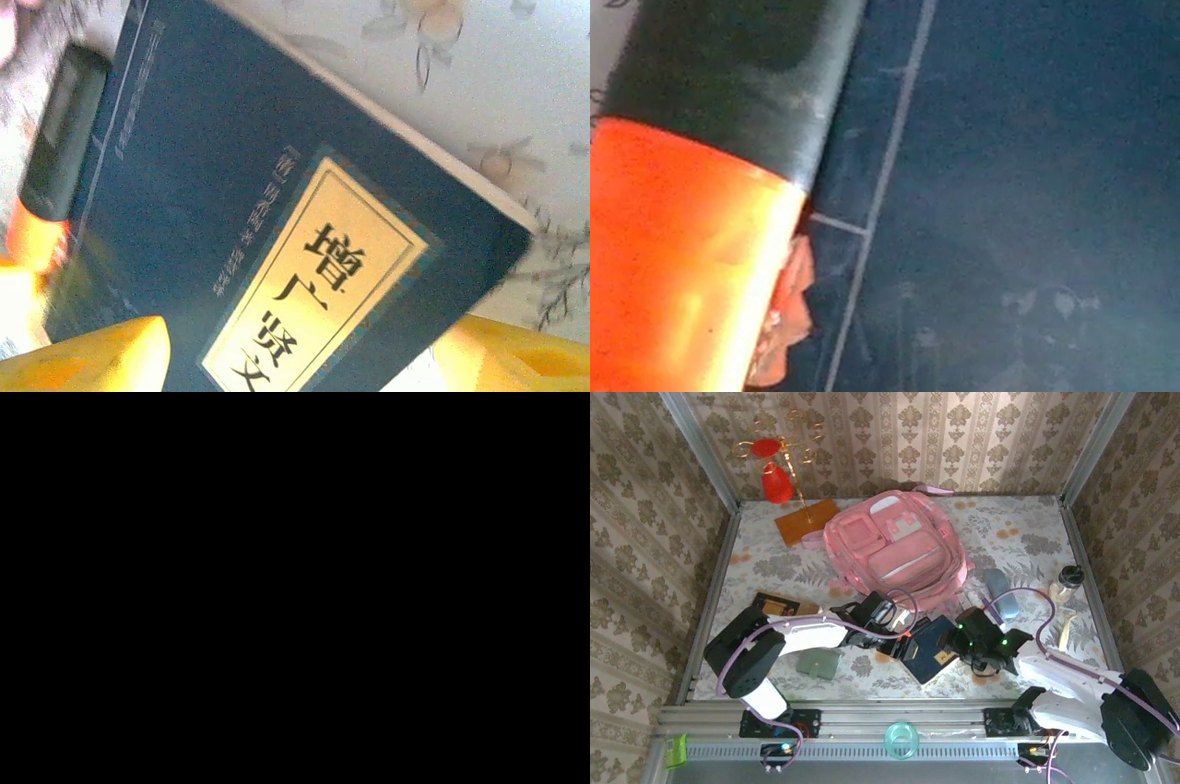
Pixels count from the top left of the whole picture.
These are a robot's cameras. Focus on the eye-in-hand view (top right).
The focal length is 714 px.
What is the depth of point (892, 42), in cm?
10.1
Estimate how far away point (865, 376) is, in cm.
10.4
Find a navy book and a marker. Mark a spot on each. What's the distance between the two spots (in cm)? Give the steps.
Navy book: pixel (1096, 294), depth ~ 12.0 cm
Marker: pixel (712, 148), depth ~ 8.3 cm
Gap across the image ~ 5.9 cm
Depth gap = 12.0 - 8.3 = 3.7 cm
Straight-line distance = sqrt(gap across the image**2 + depth gap**2) = sqrt(5.9**2 + 3.7**2) = 7.0 cm
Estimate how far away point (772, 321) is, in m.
0.10
